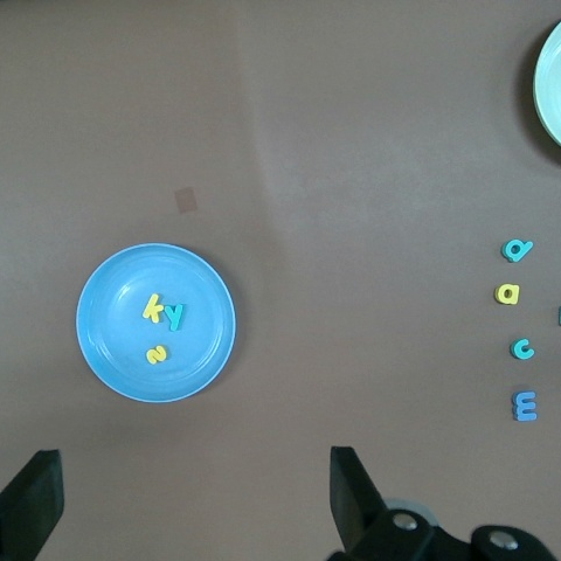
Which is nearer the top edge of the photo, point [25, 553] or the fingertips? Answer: The fingertips are closer to the top edge than point [25, 553].
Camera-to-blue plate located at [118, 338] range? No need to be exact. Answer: That's 23 inches.
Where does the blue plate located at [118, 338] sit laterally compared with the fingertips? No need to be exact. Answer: 5 inches to the left, approximately.
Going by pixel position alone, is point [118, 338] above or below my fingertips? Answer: Point [118, 338] appears above the fingertips in the photo.
